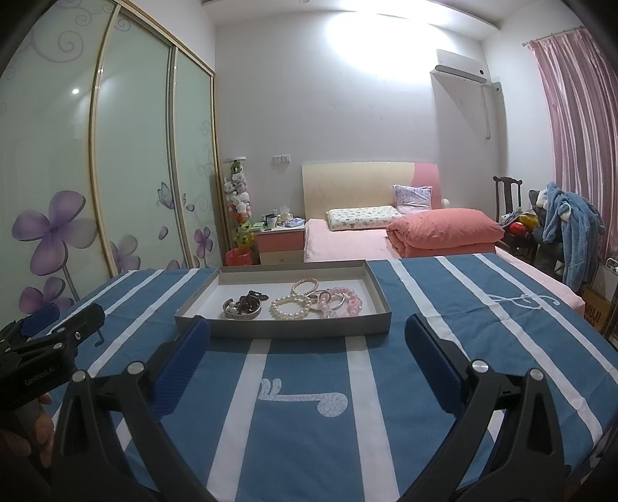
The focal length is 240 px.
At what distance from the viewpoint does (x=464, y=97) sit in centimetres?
191.7

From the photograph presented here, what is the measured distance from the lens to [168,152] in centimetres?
138.1

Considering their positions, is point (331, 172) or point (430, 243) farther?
point (331, 172)

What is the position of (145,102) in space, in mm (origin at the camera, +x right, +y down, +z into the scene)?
(-1038, -954, 1025)

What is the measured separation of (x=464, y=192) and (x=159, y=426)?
3.001 metres

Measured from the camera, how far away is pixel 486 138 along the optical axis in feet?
6.745

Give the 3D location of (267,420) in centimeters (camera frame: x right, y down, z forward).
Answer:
(-4.0, 16.6, 18.9)

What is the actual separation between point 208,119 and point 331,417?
2525 millimetres

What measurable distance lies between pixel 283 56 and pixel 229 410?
280.6 cm

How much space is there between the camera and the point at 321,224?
2.148 metres

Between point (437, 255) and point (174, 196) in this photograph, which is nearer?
point (437, 255)

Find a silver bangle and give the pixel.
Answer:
(241, 312)

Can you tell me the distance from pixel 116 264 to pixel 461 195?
315.2 centimetres

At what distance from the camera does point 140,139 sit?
1.055 meters

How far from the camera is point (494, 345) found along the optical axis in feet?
0.759

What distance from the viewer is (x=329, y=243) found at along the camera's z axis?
165.0 cm

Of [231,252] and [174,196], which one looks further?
[231,252]

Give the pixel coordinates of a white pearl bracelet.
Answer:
[289, 307]

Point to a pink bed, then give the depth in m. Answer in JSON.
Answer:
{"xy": [347, 239], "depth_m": 1.699}

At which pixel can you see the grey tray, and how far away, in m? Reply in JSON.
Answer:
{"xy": [285, 326], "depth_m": 0.304}

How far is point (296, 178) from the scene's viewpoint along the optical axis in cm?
230.1

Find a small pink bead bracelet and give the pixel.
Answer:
(304,287)
